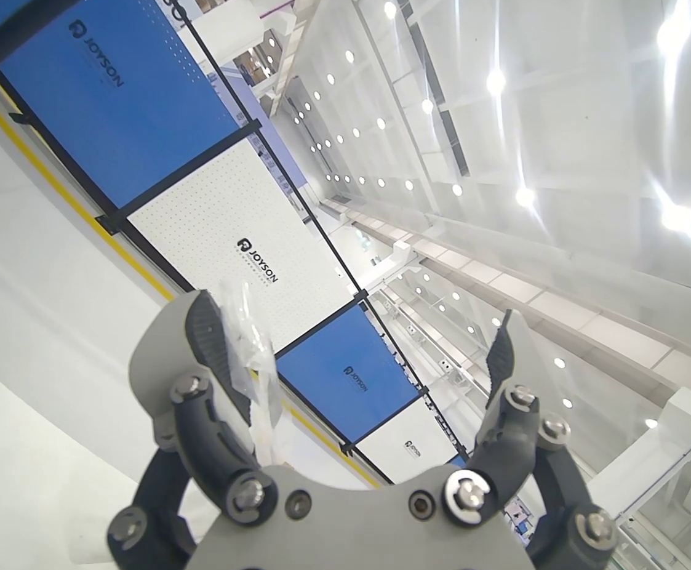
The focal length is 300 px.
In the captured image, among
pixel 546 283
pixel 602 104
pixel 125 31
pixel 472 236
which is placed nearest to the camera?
pixel 125 31

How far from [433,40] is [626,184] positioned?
6513mm

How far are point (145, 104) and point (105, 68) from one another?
265mm

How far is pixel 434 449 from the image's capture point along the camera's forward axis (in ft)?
11.342

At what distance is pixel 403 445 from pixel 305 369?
1651 mm

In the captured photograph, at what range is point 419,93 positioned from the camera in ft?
31.769

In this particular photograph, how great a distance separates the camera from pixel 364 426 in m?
3.048

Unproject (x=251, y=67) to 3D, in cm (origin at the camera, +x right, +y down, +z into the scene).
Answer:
(-406.7, -940.2, 1293.4)

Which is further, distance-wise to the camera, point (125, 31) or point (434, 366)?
point (434, 366)

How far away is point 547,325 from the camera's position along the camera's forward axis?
28.439ft

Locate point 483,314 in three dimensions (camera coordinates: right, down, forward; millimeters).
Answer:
(5624, 1190, 11585)

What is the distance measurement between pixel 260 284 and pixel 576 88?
7.808 meters

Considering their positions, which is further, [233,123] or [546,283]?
[546,283]

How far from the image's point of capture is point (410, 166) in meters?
12.187

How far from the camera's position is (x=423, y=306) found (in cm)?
1419.1

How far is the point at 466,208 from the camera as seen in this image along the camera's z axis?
35.559 ft

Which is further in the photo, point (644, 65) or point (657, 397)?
point (657, 397)

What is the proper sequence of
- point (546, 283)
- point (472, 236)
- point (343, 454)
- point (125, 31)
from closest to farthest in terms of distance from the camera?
point (125, 31) → point (343, 454) → point (546, 283) → point (472, 236)

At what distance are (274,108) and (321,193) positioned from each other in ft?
15.329

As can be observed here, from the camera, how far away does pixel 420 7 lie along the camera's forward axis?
7943mm

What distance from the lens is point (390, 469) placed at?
133.03 inches

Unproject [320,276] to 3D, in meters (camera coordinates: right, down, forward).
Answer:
(-0.193, -0.066, 2.410)

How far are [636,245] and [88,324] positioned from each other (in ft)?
30.757
